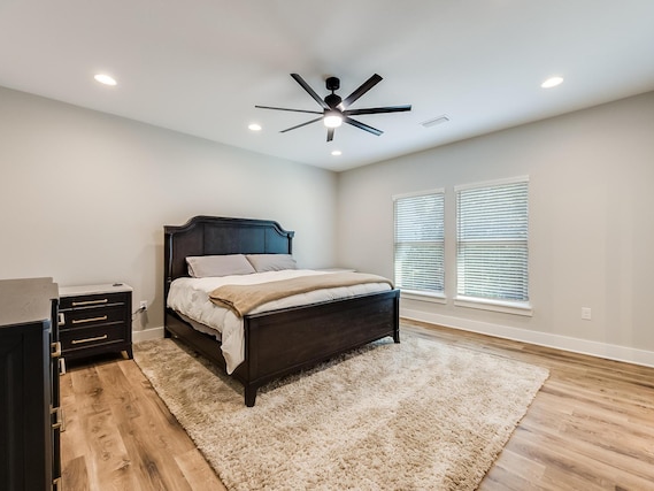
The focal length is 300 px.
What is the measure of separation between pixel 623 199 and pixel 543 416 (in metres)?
2.43

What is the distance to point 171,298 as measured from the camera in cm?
347

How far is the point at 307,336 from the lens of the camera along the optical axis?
256 centimetres

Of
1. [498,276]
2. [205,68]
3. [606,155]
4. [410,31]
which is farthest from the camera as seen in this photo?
[498,276]

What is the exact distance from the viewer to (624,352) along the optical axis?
3052mm

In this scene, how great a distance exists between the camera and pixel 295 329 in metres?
2.47

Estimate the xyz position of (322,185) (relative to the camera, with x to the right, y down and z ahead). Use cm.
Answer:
(-9, -113, 571)

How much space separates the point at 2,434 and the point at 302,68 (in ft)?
8.81

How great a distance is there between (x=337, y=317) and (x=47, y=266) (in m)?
2.94

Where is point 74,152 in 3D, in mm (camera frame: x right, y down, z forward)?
(-2669, -981, 3164)

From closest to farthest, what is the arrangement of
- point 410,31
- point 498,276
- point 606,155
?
point 410,31 → point 606,155 → point 498,276

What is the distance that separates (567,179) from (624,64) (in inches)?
47.1

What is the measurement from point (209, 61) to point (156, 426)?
2.69 m

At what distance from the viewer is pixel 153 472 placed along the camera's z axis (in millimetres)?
1545

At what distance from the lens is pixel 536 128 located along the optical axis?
3.59 metres

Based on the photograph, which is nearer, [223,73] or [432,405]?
[432,405]

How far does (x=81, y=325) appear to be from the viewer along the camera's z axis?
2785 millimetres

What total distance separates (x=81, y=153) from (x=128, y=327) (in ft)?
6.29

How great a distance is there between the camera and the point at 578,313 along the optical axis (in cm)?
332

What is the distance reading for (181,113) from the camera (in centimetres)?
335

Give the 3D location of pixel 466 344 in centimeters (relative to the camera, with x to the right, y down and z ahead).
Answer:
(161, 115, 353)

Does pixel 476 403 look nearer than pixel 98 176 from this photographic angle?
Yes

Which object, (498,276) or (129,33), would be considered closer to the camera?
(129,33)
